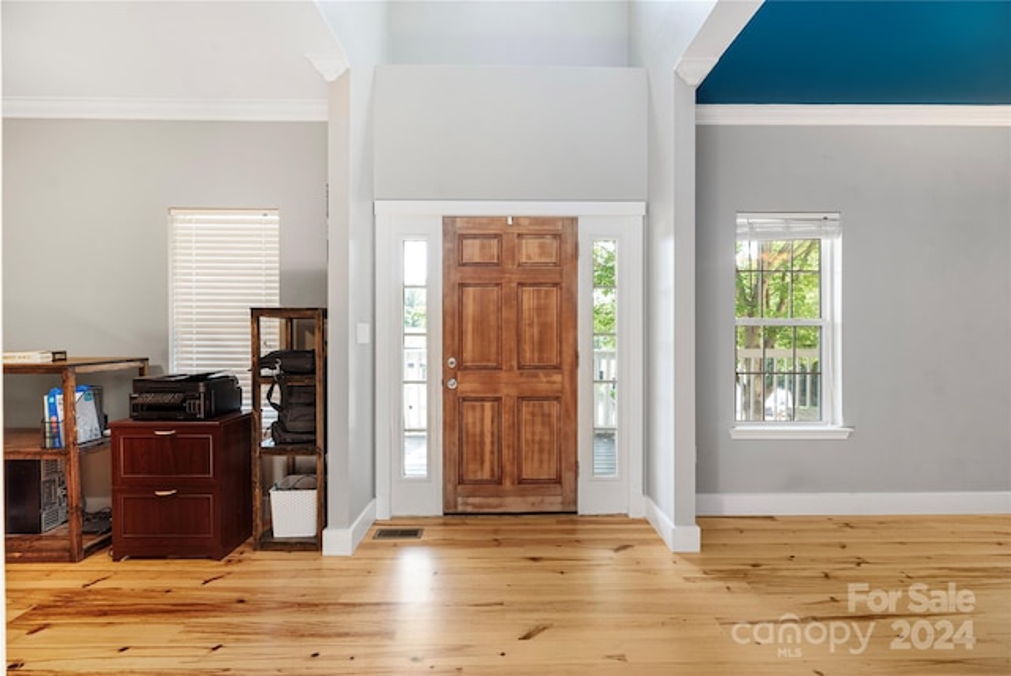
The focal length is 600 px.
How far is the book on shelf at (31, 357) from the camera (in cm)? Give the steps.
Opposite edges: (2, 357), (67, 356)
Actual size ≈ 37.3 cm
Size in pixels = √((67 - 2)² + (357 - 356)²) = 65 px
Depth = focal length × actual size / size in pixels = 600 × 37.3 / 65 = 344.3 cm
